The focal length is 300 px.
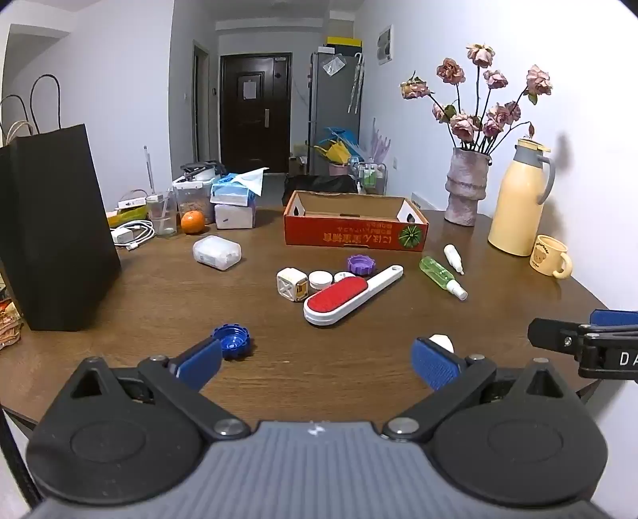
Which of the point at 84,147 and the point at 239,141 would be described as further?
the point at 239,141

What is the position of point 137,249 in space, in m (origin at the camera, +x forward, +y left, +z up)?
(0.642, 0.445, 0.043)

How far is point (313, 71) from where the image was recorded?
2.734m

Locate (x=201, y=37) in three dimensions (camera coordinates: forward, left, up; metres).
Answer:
(2.866, 1.542, 3.034)

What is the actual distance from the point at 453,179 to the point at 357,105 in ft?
8.633

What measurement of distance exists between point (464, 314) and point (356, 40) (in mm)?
3462

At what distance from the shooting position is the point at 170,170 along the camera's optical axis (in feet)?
8.592

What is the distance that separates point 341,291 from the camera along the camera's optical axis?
0.470 metres

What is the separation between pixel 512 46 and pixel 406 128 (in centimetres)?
116.6

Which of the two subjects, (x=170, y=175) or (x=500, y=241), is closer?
(x=500, y=241)

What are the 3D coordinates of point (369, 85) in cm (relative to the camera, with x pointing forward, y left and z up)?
(262.7, -52.4, 185.3)

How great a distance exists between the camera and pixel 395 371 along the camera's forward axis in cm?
36.3

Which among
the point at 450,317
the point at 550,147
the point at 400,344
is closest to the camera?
the point at 400,344

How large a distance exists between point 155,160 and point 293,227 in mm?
2627

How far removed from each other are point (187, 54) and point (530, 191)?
3607 mm

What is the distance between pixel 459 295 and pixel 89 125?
3.471 meters

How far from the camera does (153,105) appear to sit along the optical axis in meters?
2.267

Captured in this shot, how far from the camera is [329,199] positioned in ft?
2.803

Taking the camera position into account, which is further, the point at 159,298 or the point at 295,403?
the point at 159,298

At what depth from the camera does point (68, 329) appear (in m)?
0.366

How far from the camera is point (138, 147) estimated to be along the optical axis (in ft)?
7.959

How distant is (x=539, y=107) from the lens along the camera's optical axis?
683mm

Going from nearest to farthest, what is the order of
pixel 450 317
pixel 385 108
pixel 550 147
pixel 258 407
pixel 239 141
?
1. pixel 258 407
2. pixel 450 317
3. pixel 550 147
4. pixel 385 108
5. pixel 239 141
